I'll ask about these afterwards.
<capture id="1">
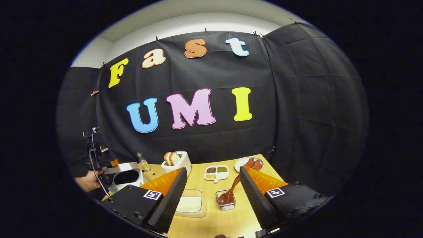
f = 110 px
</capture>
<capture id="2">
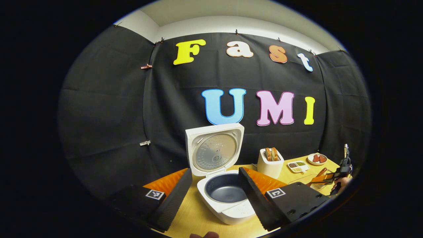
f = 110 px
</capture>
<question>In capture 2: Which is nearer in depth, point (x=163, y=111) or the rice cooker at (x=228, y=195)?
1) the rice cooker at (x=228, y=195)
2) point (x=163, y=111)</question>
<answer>1) the rice cooker at (x=228, y=195)</answer>
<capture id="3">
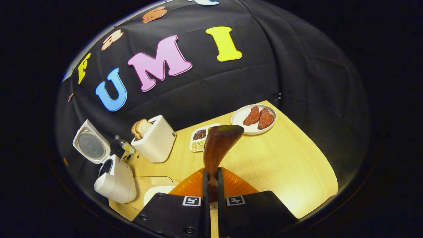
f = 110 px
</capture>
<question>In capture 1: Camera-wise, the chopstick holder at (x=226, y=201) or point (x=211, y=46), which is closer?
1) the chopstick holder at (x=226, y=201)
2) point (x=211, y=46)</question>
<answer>1) the chopstick holder at (x=226, y=201)</answer>
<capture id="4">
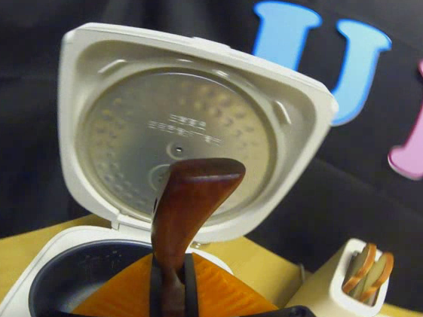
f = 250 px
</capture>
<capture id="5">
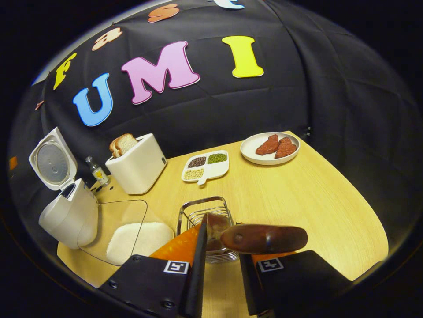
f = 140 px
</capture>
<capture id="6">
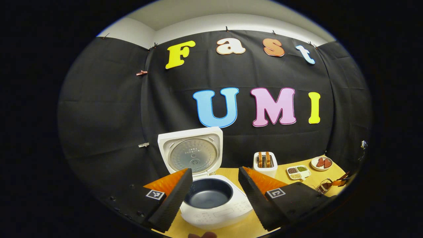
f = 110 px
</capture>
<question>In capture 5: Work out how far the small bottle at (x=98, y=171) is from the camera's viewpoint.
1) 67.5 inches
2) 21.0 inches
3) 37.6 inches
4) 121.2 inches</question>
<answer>2) 21.0 inches</answer>
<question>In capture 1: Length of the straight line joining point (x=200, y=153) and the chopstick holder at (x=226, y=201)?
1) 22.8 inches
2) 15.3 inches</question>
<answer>1) 22.8 inches</answer>
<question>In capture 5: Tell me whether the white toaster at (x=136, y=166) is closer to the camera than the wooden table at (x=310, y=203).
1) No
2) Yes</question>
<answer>1) No</answer>
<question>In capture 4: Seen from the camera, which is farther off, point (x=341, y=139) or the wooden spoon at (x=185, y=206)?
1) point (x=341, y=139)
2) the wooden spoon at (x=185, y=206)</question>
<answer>1) point (x=341, y=139)</answer>
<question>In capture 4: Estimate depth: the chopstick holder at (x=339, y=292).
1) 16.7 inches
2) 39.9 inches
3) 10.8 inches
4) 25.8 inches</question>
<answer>3) 10.8 inches</answer>
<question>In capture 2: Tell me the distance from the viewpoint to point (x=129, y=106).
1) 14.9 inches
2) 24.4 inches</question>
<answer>2) 24.4 inches</answer>
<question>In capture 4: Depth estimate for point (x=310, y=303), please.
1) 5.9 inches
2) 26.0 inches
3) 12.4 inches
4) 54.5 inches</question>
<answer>3) 12.4 inches</answer>
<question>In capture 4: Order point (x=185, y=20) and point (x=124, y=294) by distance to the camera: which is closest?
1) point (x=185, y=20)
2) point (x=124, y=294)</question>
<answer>2) point (x=124, y=294)</answer>
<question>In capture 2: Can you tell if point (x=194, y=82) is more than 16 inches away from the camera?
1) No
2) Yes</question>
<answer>2) Yes</answer>
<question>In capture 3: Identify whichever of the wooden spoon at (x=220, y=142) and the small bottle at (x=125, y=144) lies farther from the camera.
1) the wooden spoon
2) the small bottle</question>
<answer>2) the small bottle</answer>
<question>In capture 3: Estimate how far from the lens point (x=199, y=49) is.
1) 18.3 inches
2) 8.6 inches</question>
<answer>1) 18.3 inches</answer>
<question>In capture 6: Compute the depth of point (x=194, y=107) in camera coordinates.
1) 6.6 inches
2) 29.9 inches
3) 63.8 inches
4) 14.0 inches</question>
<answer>2) 29.9 inches</answer>
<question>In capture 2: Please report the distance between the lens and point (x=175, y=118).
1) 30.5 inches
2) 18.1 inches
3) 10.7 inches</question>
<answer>1) 30.5 inches</answer>
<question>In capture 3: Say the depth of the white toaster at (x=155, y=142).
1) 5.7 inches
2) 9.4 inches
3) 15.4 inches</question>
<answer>3) 15.4 inches</answer>
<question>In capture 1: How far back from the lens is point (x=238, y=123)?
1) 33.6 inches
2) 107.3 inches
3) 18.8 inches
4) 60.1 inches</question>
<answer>1) 33.6 inches</answer>
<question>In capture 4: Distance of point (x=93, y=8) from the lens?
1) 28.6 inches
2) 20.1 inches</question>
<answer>2) 20.1 inches</answer>
